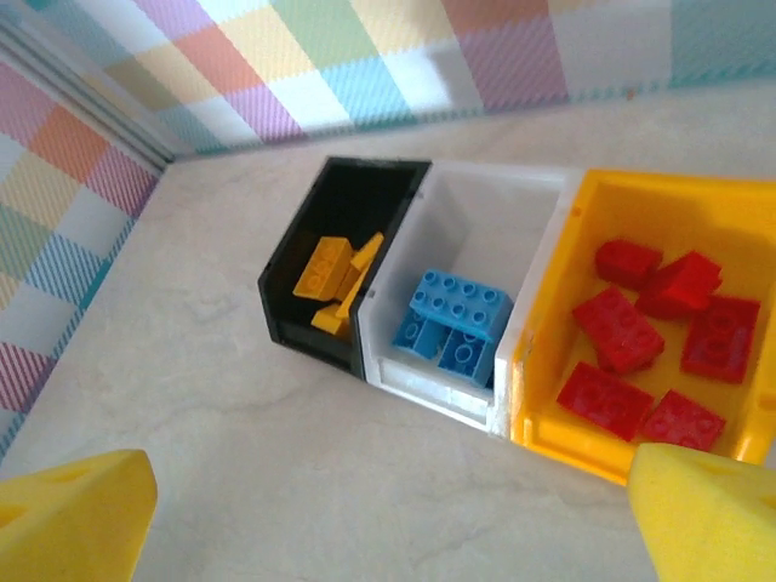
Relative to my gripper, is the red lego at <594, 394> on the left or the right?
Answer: right
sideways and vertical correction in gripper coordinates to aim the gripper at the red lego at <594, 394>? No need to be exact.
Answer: 13 cm right, 12 cm down
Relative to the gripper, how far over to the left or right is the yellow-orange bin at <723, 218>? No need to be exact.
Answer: 20 cm right
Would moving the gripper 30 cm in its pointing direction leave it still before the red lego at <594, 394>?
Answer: no
